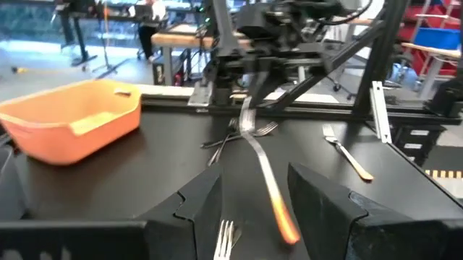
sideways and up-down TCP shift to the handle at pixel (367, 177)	212 millimetres to the right and 149 millimetres down
